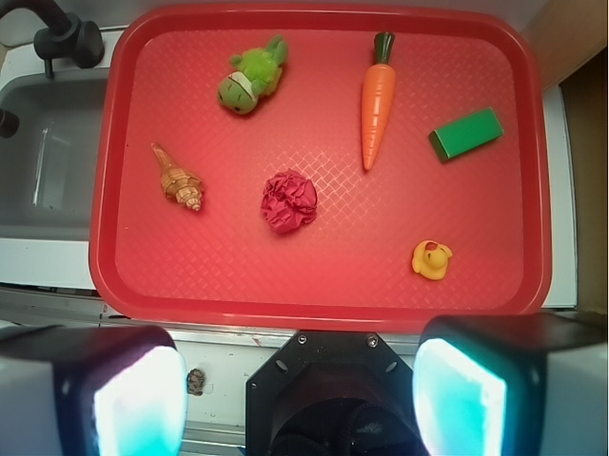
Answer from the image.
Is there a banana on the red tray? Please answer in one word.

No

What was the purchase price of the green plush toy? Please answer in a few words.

The photo cannot show that.

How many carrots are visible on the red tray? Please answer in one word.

One

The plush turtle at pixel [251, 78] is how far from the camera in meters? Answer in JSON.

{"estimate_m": 0.263}

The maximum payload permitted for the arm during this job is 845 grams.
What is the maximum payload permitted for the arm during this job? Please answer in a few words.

845 grams

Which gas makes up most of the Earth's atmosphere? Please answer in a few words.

Nitrogen gas

